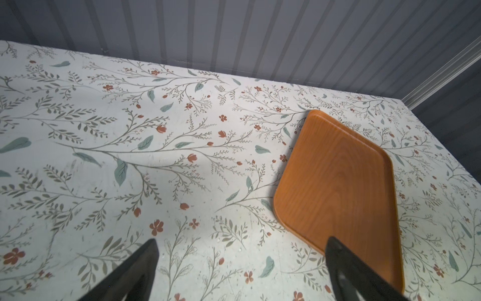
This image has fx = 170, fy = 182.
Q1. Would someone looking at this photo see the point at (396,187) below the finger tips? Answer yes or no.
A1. no

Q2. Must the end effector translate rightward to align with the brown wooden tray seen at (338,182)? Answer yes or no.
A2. yes

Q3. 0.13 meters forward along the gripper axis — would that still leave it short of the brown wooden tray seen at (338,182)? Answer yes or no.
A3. yes

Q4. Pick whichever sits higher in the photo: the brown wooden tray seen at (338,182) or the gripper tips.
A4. the brown wooden tray seen at (338,182)

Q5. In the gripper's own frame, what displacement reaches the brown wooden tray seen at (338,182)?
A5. right 0.192 meters / down 0.114 meters / forward 0.204 meters

